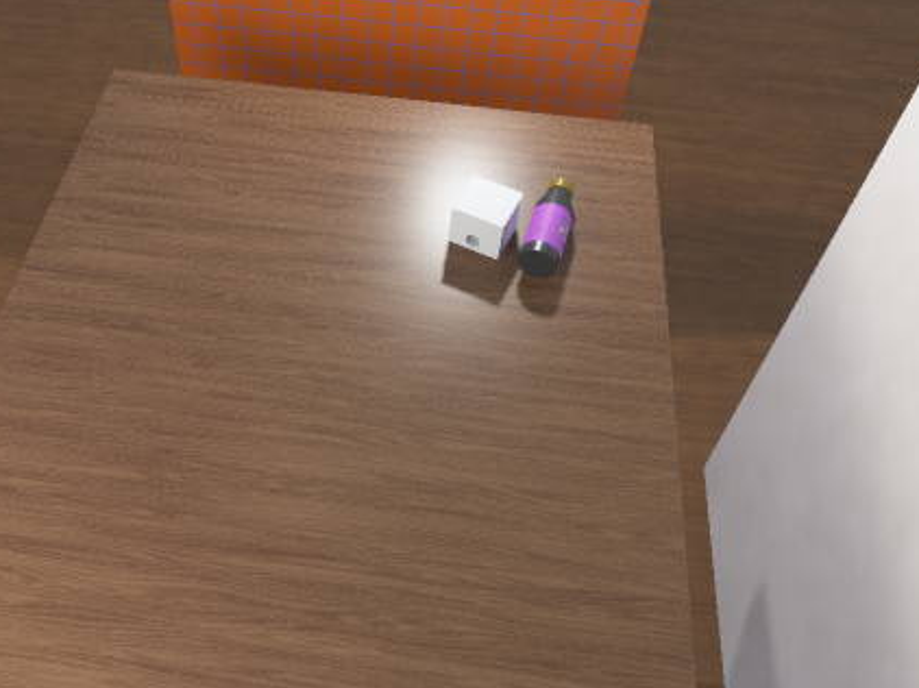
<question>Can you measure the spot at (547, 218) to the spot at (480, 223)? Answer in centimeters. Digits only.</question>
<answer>7.9</answer>
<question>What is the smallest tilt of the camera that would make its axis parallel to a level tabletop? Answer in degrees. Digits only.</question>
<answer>54</answer>
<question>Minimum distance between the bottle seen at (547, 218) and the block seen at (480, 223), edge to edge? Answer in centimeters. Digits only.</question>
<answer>1.5</answer>
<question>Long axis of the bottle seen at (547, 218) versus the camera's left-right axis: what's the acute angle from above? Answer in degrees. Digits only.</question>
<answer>74</answer>
